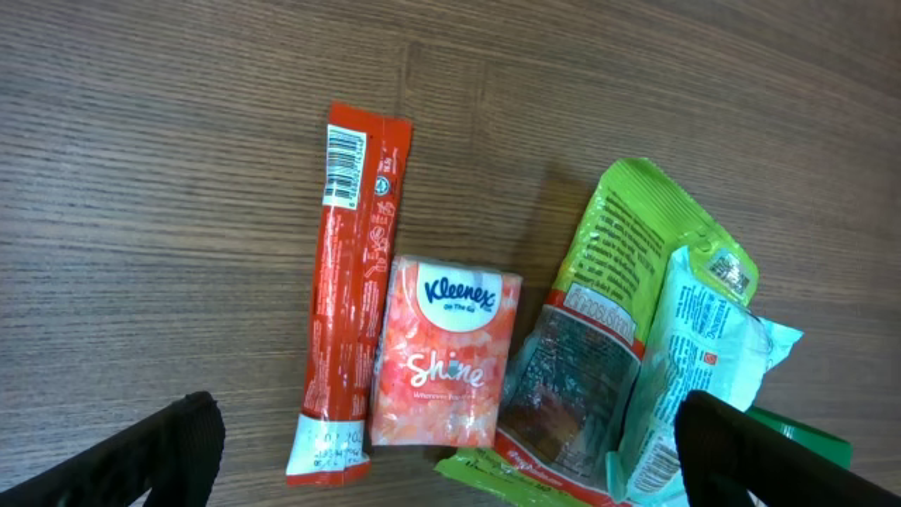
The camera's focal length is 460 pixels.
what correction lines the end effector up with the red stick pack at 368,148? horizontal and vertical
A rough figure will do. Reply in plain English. 3 cm to the left and 3 cm up in the gripper frame.
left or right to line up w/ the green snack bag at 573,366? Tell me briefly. Should be right.
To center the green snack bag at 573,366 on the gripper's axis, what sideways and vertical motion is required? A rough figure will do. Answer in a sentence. To line the gripper up with the green snack bag at 573,366 in its own frame, it should move 6 cm to the right and 6 cm down.
